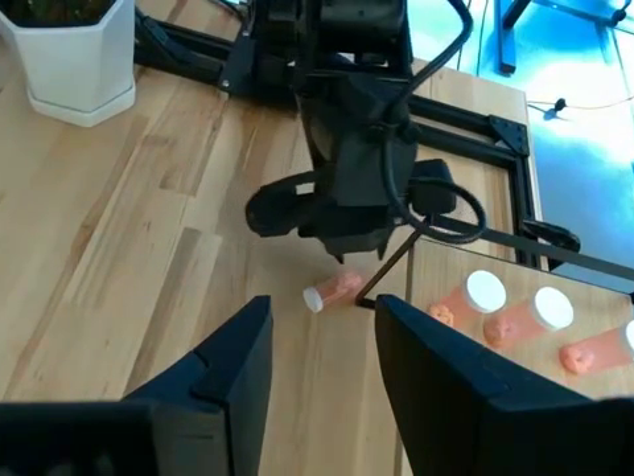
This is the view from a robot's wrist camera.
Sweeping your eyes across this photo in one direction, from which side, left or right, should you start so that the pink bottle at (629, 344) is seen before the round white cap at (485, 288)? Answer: right
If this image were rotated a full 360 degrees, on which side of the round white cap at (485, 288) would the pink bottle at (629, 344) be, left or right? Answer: right
